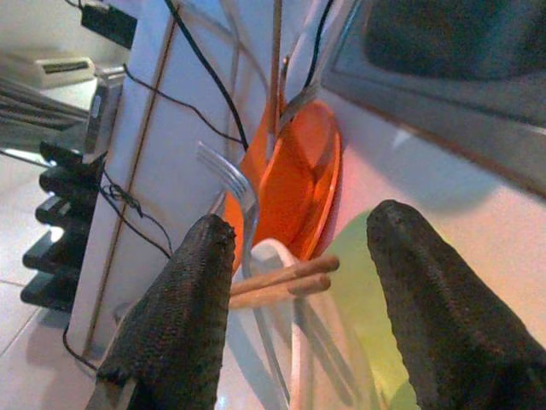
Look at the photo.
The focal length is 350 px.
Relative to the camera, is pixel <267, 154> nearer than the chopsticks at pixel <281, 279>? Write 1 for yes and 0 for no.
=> 0
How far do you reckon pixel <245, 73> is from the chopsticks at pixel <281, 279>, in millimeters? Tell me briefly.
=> Pixel <245, 73> and the chopsticks at pixel <281, 279> sit about 402 mm from each other.
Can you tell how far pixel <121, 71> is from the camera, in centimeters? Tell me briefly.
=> The depth of pixel <121, 71> is 45.0 cm.
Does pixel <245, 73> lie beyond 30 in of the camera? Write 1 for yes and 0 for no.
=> 0
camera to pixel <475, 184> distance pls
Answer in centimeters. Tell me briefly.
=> The distance from the camera to pixel <475, 184> is 14.9 cm.
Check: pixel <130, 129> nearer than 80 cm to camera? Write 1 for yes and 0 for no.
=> 1
